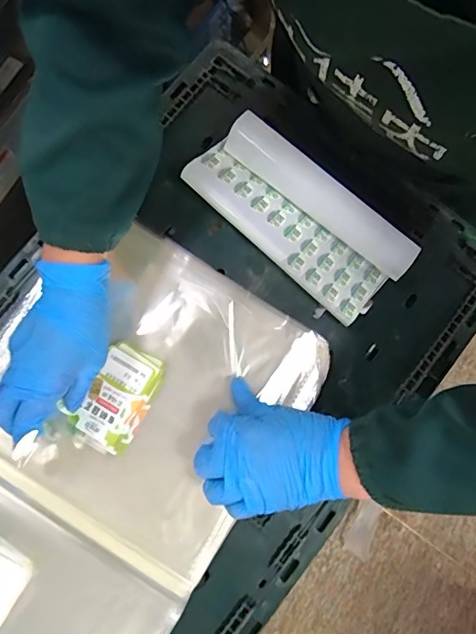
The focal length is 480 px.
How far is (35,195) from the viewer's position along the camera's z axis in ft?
1.163

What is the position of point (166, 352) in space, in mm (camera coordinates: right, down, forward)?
(-67, 33, 445)

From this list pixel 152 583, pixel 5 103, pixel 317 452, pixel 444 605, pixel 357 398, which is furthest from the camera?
pixel 444 605

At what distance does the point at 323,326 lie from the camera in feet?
1.528

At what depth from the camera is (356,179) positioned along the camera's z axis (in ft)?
1.661

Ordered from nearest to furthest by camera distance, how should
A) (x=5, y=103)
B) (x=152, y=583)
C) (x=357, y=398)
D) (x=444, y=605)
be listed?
(x=152, y=583) → (x=357, y=398) → (x=5, y=103) → (x=444, y=605)

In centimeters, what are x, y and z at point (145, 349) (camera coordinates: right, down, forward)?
(-8.5, 3.0, 44.2)

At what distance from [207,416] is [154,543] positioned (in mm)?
118

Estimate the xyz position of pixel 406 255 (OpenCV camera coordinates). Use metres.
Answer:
(0.157, -0.057, 0.448)

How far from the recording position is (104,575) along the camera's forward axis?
0.414m

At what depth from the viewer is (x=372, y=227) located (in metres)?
0.461

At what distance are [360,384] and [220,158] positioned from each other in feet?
0.848

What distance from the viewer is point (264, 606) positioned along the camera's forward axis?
430mm

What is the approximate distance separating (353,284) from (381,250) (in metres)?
0.042

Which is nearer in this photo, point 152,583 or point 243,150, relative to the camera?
point 152,583

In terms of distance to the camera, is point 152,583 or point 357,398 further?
point 357,398

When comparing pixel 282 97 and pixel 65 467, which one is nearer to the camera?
pixel 65 467

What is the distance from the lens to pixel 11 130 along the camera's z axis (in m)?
0.868

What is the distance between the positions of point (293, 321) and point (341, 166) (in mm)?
182

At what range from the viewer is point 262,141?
1.518ft

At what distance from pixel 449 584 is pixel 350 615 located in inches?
10.24

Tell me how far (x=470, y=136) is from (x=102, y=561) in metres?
0.435

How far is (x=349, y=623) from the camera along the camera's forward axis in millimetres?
1199
